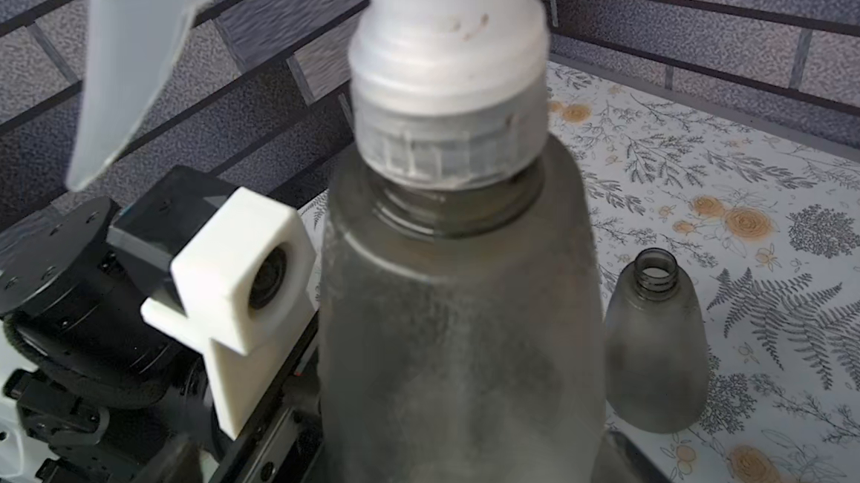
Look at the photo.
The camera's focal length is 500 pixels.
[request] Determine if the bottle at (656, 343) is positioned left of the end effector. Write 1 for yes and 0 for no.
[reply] 0
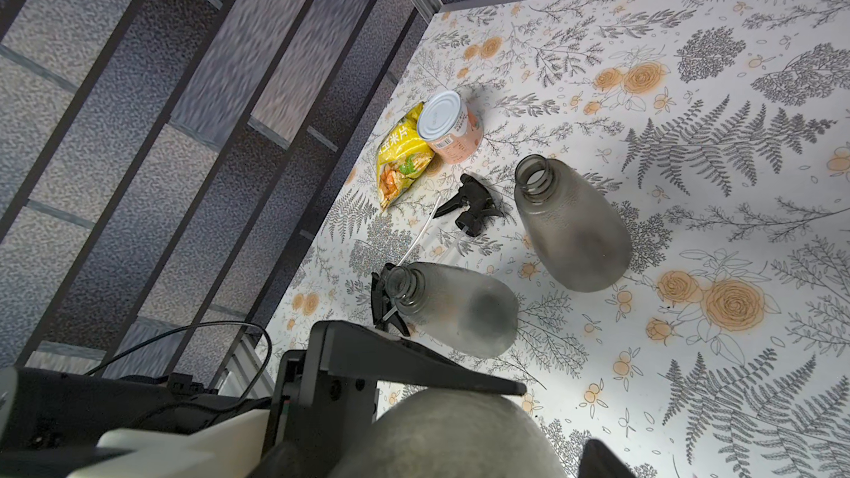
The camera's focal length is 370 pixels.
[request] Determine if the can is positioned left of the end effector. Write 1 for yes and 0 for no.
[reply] 0
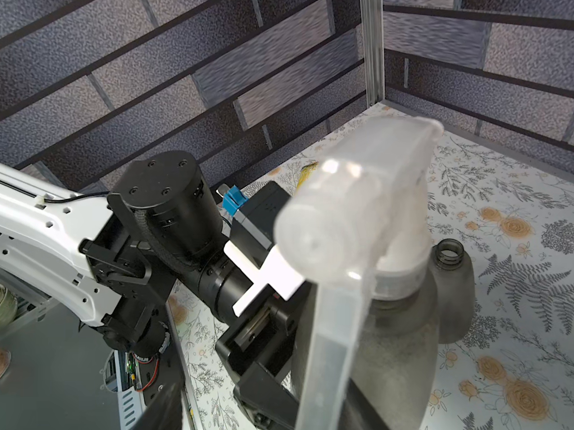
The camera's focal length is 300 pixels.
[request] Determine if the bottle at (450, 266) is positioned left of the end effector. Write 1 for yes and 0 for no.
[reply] 0
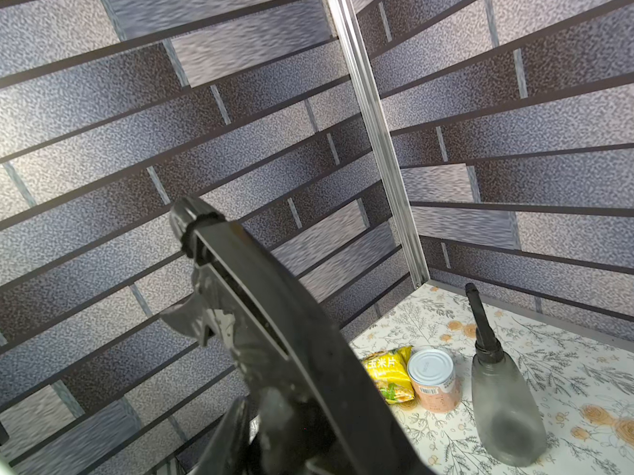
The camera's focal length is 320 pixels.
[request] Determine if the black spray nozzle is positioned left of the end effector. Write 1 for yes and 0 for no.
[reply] 0
